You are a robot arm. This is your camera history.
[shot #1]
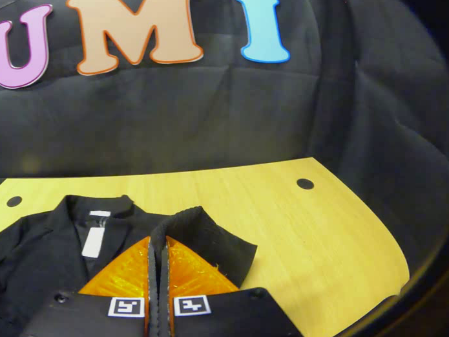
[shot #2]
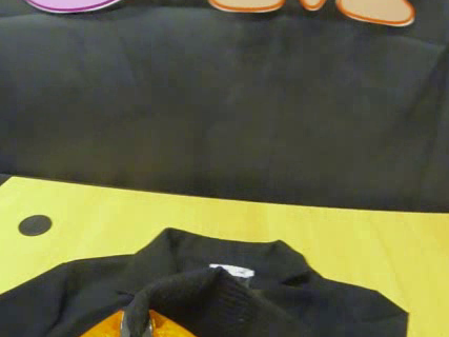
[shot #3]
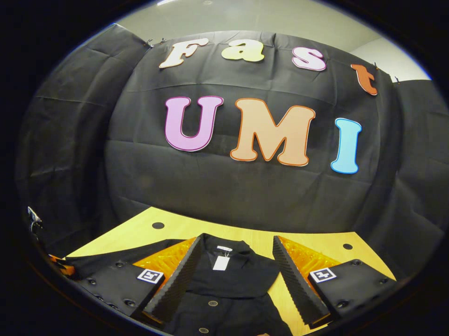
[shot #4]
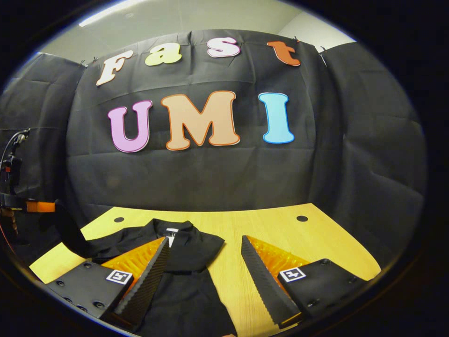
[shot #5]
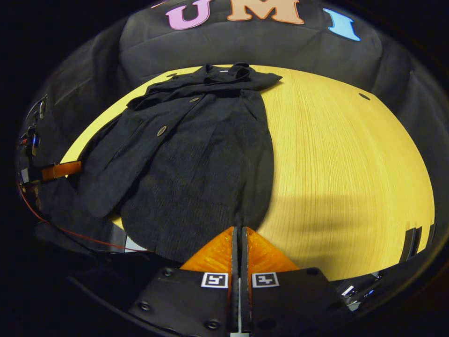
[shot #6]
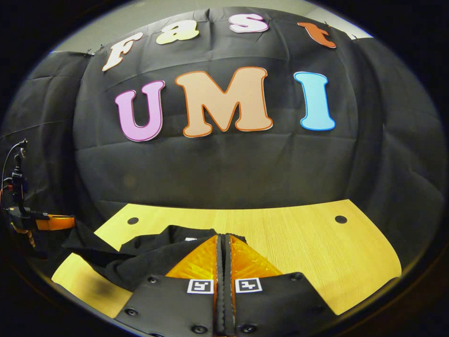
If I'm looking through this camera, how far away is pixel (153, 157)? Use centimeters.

About 63.5 cm

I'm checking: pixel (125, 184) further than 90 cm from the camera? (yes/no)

No

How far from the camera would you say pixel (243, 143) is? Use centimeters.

About 59.3 cm

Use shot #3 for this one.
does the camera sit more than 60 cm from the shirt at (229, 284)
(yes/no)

No

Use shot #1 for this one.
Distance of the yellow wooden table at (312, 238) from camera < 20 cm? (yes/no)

No

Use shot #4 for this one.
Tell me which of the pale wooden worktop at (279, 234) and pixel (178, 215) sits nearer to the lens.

The pale wooden worktop at (279, 234)

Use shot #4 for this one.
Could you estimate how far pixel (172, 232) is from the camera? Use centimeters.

About 47.9 cm

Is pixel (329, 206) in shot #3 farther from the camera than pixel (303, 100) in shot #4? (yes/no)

No

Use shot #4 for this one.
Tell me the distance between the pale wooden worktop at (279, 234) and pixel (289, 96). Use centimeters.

About 74.3 cm

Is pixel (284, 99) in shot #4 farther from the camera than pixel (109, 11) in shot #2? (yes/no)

Yes

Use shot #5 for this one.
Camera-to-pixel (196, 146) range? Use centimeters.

About 18.8 cm

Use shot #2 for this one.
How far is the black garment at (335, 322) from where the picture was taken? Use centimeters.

About 32.8 cm

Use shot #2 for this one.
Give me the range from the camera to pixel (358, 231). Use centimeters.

About 51.8 cm

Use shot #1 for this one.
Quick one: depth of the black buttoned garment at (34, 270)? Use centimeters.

About 21.5 cm

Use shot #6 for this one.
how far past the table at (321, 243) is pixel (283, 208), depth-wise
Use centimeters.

About 24.8 cm

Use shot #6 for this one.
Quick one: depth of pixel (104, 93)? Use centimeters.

About 54.6 cm

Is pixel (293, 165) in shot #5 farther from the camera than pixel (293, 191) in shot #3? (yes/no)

No

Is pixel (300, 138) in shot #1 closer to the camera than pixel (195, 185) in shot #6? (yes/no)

No

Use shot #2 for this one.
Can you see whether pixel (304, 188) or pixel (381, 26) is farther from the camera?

Pixel (304, 188)

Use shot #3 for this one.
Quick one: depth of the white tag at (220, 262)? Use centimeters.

About 37.8 cm

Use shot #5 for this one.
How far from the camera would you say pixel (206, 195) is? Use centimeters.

About 15.0 cm

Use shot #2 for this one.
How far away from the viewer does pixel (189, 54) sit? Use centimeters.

About 52.8 cm

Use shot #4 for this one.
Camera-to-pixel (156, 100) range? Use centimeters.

About 66.1 cm

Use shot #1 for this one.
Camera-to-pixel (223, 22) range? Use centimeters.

About 48.3 cm

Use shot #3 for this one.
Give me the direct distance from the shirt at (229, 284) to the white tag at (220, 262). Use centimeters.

About 9.6 cm

